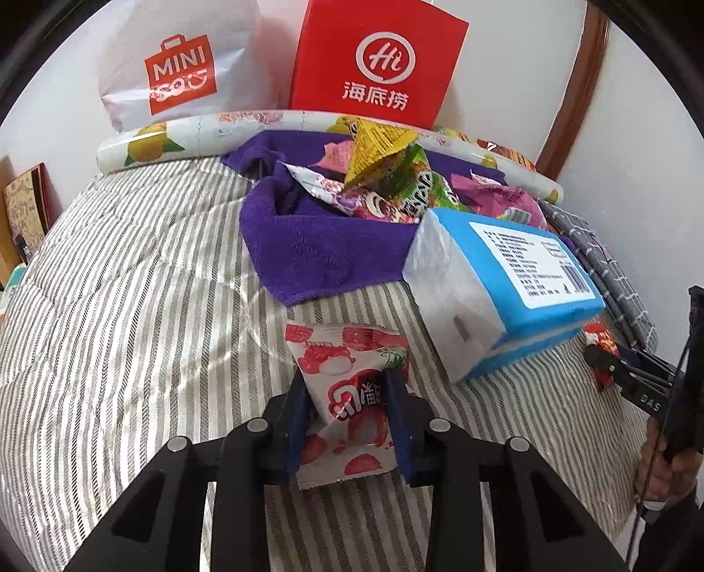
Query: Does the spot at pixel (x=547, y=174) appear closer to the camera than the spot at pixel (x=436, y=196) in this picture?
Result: nope
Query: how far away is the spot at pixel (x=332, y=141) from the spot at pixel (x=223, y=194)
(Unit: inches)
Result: 5.8 in
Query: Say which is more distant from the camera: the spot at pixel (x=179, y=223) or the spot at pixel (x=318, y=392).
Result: the spot at pixel (x=179, y=223)
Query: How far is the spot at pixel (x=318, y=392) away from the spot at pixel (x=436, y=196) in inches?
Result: 7.4 in
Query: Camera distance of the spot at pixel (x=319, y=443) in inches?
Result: 3.9 in
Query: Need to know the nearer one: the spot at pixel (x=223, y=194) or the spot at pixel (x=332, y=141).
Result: the spot at pixel (x=223, y=194)
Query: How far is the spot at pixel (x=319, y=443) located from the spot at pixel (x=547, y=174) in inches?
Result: 34.1 in
